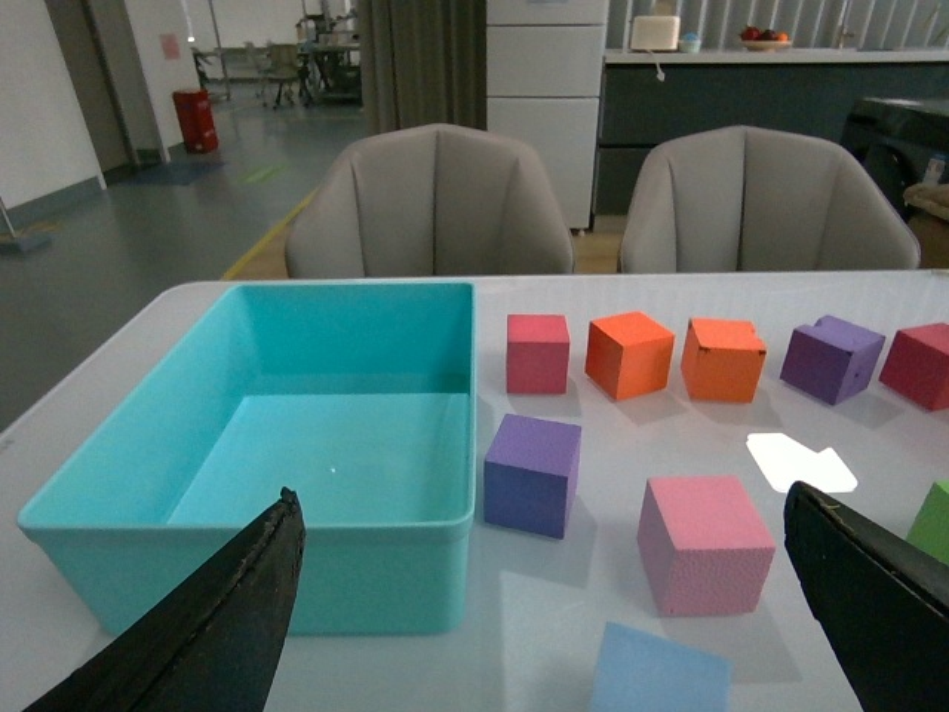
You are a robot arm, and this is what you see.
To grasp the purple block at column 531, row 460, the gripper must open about 6.2 centimeters.
